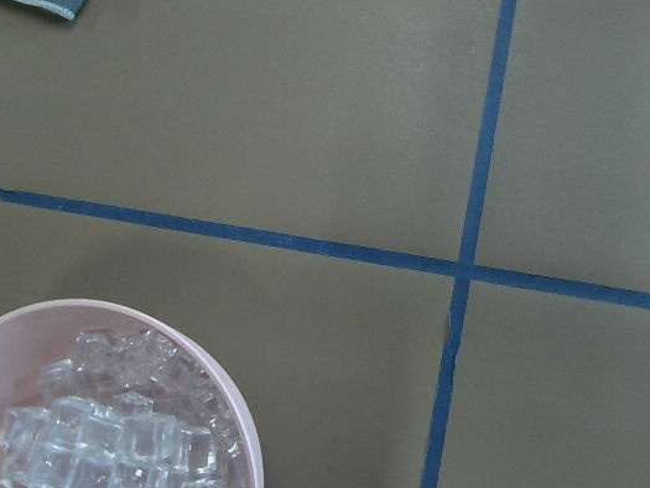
lens-to-surface at x=379, y=74 distance - 397 millimetres
the surface at x=115, y=341 depth - 349 millimetres
which nearer the surface at x=481, y=330 or the surface at x=104, y=87 - the surface at x=481, y=330
camera-to-surface at x=380, y=418 distance - 364 millimetres
